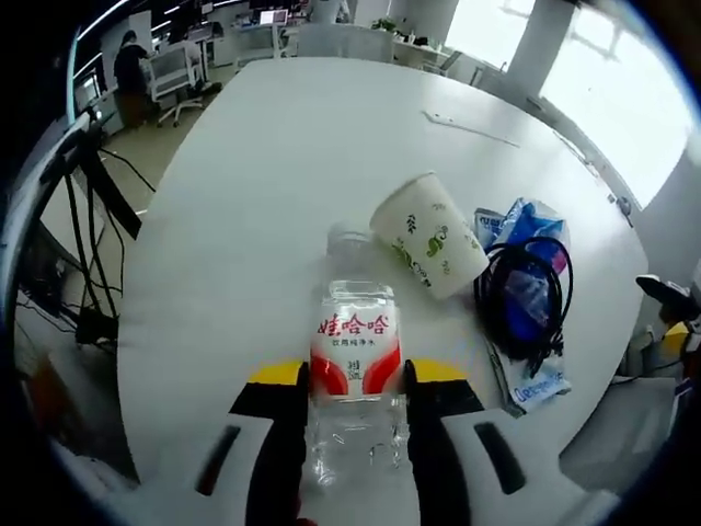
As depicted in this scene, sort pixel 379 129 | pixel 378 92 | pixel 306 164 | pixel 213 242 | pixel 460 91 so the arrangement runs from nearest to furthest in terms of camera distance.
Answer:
pixel 213 242
pixel 306 164
pixel 379 129
pixel 378 92
pixel 460 91

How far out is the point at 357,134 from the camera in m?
0.299

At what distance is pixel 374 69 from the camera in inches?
22.57

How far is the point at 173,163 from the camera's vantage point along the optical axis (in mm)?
225

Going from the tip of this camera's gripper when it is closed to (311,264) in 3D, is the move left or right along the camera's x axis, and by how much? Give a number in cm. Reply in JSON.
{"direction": "left", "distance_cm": 3.4}

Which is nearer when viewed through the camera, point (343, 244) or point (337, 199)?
point (343, 244)

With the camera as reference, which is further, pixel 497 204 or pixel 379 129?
pixel 379 129

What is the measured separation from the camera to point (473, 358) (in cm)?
16.2

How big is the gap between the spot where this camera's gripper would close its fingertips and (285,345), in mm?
54

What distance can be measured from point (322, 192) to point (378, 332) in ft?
0.547

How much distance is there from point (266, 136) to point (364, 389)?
32.0 cm

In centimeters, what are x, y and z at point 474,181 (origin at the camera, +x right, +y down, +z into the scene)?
(17.1, -11.5, 29.0)

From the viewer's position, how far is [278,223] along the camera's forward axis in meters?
0.200

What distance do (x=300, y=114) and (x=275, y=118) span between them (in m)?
0.043

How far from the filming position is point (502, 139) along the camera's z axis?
42.9 centimetres

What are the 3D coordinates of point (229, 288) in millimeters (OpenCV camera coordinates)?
(-101, 22, 162)

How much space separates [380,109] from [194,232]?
0.377m

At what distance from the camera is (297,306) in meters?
0.165

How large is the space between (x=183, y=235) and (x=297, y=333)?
0.149m

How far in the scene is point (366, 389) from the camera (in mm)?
90

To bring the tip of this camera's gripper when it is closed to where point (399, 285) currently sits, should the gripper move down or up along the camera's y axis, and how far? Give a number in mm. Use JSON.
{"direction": "up", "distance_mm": 30}

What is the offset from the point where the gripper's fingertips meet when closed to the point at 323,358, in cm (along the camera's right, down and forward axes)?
(-1.3, -0.5, -2.5)

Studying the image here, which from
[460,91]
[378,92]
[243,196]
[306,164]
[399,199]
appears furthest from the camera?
[460,91]

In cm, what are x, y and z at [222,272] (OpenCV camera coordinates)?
(-11.0, 0.9, 16.7)

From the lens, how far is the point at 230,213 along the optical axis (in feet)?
0.649

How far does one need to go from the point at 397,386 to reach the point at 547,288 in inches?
6.68

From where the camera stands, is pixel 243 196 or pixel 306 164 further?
pixel 306 164
